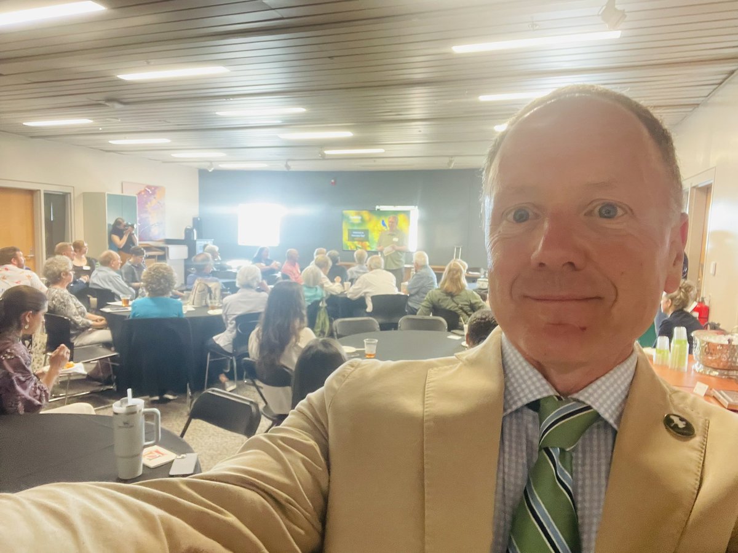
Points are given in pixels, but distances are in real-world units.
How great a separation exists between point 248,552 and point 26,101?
738 cm

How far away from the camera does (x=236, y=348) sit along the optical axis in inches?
177

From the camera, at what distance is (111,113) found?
6.43 metres

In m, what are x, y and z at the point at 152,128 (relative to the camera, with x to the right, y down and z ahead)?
(-3.67, -2.51, 7.47)

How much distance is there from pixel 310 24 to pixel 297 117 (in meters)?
3.16

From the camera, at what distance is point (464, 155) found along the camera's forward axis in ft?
31.2

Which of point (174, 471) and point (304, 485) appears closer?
point (304, 485)

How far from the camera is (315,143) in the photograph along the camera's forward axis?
8.53m

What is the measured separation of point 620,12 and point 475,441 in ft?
10.3

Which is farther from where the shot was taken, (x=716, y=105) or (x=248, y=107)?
(x=248, y=107)

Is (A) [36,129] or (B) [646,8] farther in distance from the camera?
(A) [36,129]

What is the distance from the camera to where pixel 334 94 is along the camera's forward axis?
5.32m

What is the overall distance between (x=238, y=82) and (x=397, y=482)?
5.11 metres

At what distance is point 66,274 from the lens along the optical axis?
15.2ft

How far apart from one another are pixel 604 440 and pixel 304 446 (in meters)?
0.52

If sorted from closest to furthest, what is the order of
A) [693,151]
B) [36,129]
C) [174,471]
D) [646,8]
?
[174,471] → [646,8] → [693,151] → [36,129]

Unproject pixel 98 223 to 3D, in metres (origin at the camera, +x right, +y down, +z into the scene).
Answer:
(-5.65, -1.11, 9.20)

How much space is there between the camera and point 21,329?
267cm

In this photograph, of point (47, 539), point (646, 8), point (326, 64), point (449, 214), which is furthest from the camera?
point (449, 214)

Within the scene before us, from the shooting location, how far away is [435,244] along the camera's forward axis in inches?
462

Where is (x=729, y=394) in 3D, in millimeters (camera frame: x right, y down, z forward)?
(1829, 601, 2240)

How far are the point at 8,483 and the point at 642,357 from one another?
2.04m

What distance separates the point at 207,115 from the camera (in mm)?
6484
